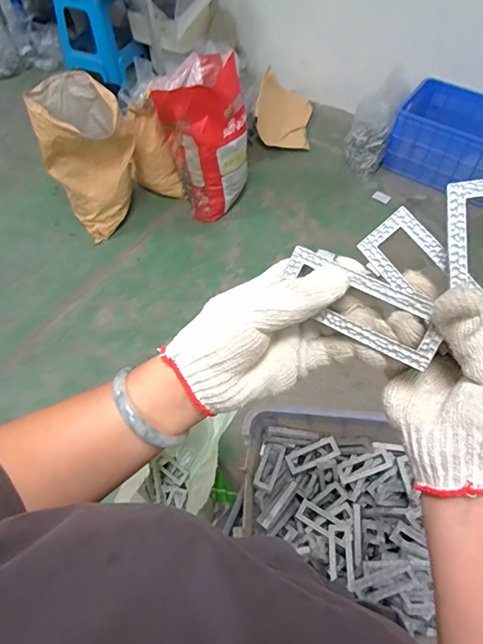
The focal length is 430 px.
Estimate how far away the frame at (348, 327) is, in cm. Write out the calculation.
Edges: (285, 270), (441, 344)
True span ≈ 11.5 cm
Apparent span = sqrt((441 - 285)^2 + (344 - 270)^2) = 173 px
Depth = focal length * true span / apparent span = 430 * 11.5 / 173 = 28.6 cm
